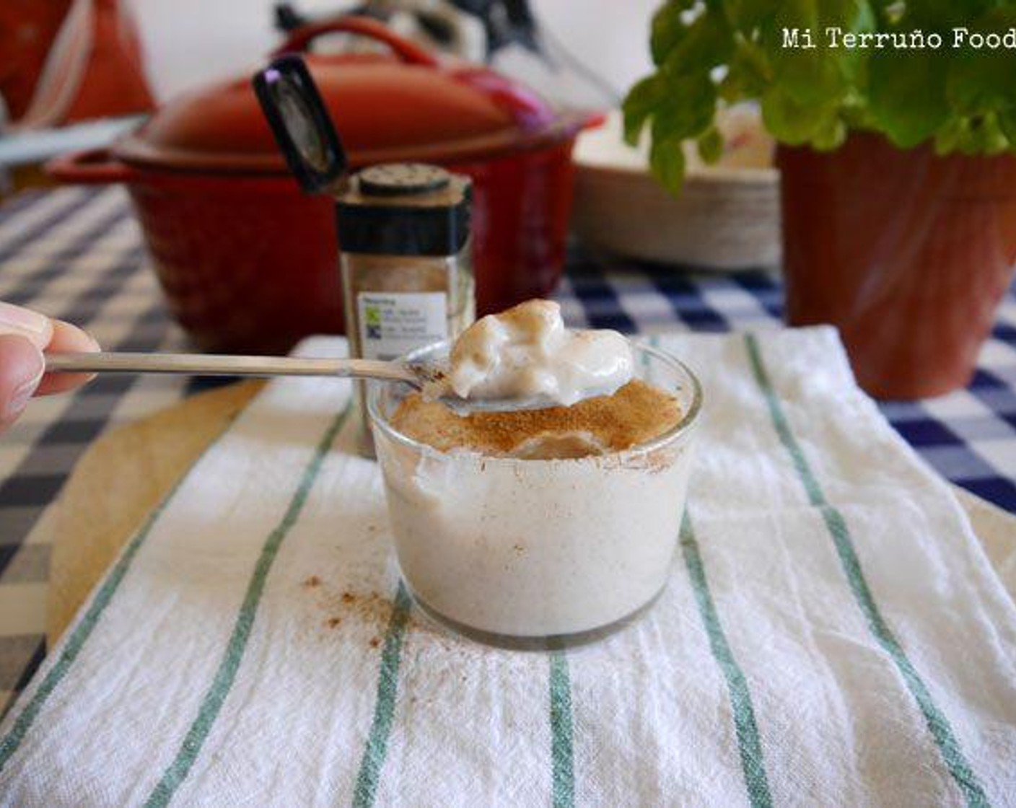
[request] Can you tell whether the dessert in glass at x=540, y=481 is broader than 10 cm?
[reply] nope
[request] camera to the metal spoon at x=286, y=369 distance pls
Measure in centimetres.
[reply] Roughly 31.5 cm from the viewpoint.
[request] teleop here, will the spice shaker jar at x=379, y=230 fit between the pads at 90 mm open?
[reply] yep
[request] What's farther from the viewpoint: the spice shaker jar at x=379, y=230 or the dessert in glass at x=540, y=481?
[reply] I'd go with the spice shaker jar.
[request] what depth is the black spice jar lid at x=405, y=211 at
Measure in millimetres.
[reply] About 359 mm.
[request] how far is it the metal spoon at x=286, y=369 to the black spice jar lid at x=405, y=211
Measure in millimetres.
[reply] Roughly 71 mm.
